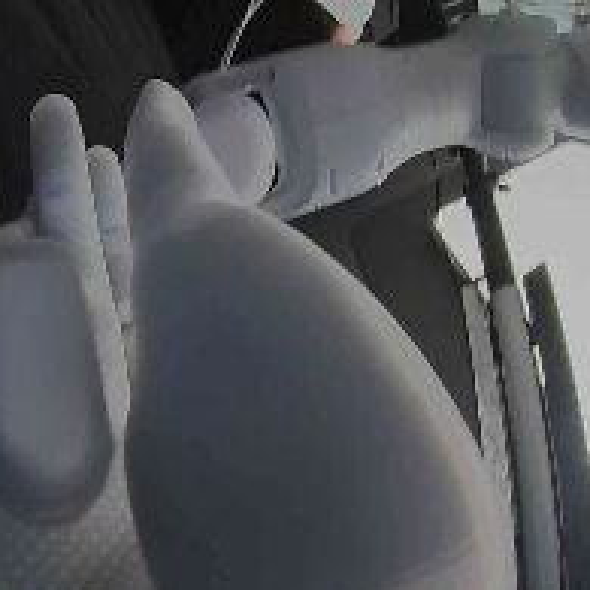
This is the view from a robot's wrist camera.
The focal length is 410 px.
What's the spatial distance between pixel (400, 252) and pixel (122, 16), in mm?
1921 millimeters
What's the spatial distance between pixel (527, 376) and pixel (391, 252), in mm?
1951 millimeters
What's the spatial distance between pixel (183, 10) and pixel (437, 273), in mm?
2023 millimeters
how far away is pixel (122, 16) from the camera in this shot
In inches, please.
71.9 inches
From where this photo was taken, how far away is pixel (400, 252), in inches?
94.4 inches
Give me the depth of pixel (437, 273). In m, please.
2.186 meters
